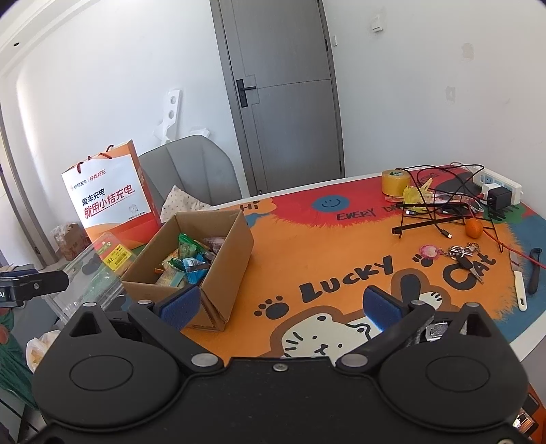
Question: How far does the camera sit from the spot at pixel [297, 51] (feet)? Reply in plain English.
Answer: The distance between the camera and the spot at pixel [297, 51] comes out to 5.6ft.

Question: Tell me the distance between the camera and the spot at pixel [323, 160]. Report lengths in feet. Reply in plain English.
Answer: The spot at pixel [323, 160] is at a depth of 7.2ft.

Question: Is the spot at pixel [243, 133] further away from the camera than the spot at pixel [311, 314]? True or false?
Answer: true

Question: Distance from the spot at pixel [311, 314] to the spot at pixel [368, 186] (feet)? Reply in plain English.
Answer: Going straight from the spot at pixel [368, 186] to the spot at pixel [311, 314] covers 1.5ft.

